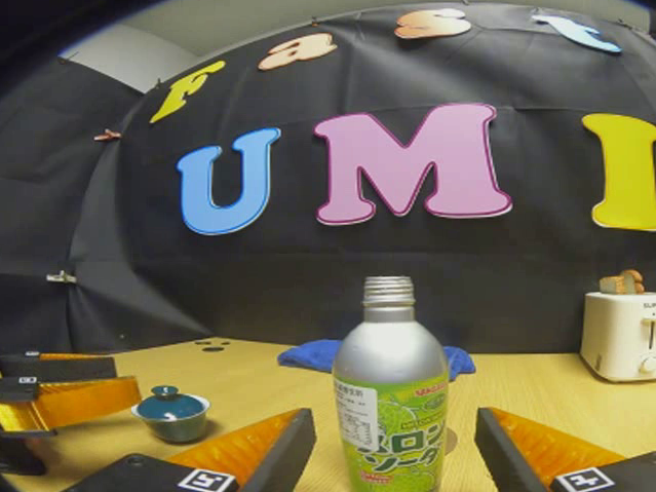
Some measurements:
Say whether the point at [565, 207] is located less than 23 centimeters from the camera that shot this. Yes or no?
No
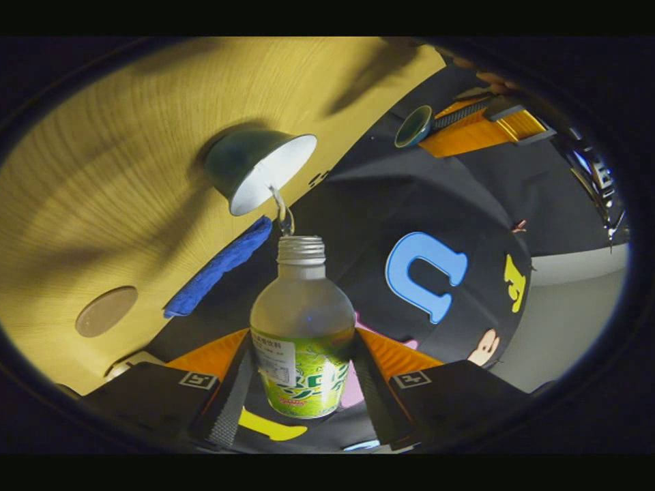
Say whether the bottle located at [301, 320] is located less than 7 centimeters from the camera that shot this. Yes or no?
No
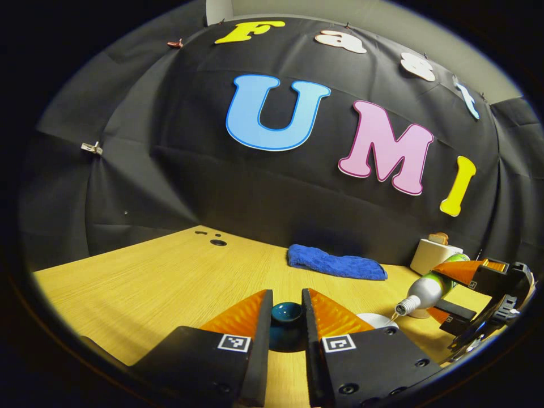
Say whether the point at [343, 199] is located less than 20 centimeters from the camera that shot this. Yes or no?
No
